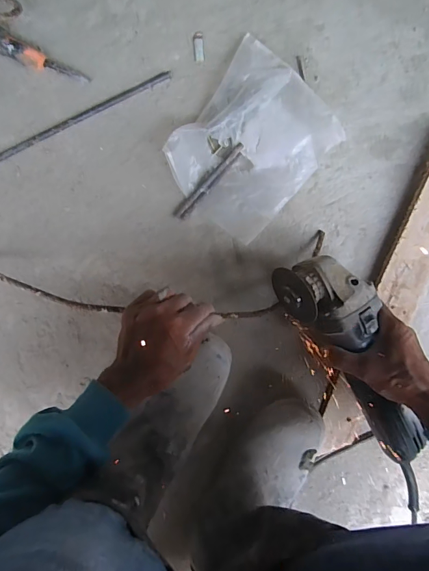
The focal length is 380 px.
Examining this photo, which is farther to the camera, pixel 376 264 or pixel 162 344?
pixel 376 264

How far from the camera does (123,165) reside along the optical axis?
0.460m

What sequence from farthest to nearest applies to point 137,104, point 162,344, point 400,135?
1. point 400,135
2. point 137,104
3. point 162,344

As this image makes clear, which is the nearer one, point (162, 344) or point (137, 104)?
point (162, 344)

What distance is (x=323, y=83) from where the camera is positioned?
1.548 ft

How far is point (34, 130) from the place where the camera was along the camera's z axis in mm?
447

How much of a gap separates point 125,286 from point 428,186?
40.2cm

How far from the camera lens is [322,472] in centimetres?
54.9

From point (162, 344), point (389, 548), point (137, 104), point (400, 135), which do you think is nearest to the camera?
point (389, 548)

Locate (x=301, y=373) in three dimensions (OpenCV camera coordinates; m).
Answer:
(0.118, 0.120, 0.529)

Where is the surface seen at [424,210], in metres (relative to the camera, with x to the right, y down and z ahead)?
(0.263, -0.096, 0.486)

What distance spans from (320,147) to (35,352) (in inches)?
17.42

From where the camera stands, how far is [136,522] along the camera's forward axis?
276mm

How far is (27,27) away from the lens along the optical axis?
0.420 m

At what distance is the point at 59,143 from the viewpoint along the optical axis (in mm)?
441

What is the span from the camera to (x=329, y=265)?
426mm

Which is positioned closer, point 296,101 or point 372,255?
point 296,101

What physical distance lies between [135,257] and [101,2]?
0.306 metres

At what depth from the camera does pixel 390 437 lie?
18.00 inches

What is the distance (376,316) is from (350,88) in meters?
0.286

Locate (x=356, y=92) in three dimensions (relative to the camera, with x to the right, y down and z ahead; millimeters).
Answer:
(179, -245, 479)

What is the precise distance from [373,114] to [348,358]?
0.310 m

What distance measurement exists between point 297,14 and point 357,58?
3.62 inches
